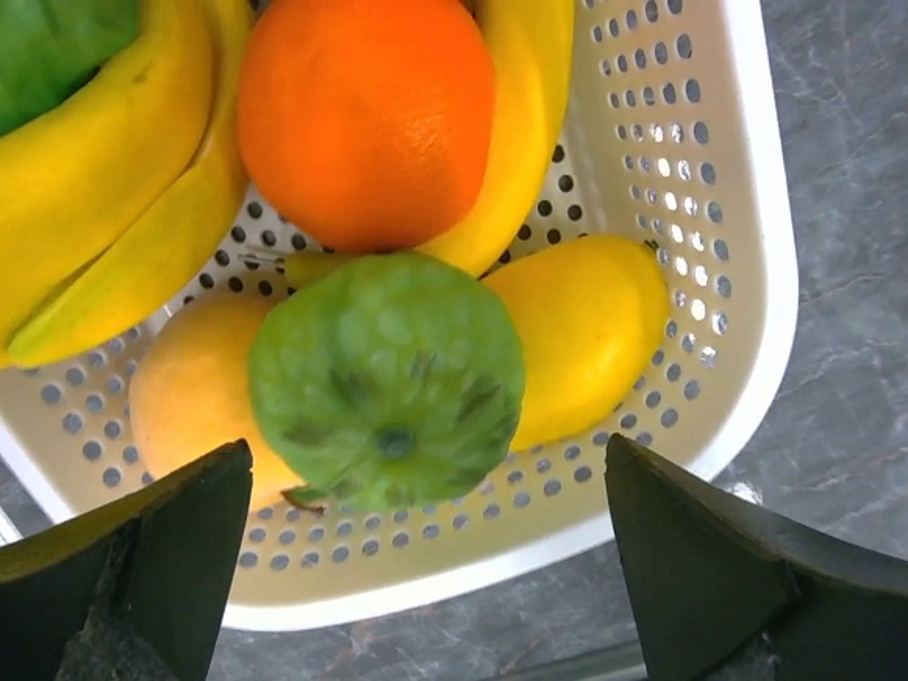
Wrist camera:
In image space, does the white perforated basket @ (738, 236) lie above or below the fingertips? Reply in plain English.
In the image, the white perforated basket @ (738, 236) is above the fingertips.

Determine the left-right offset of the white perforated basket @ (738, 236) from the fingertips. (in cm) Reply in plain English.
The left/right displacement of the white perforated basket @ (738, 236) relative to the tool tip is 8.7 centimeters to the right.

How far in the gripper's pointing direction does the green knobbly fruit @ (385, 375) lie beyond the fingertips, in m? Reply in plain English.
The green knobbly fruit @ (385, 375) lies ahead of the gripper tips, along the gripper axis, by 0.007 meters.

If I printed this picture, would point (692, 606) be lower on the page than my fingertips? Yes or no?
Yes.

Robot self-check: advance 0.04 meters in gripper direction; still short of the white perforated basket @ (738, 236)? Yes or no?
yes

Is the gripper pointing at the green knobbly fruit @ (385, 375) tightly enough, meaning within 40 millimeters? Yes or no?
yes

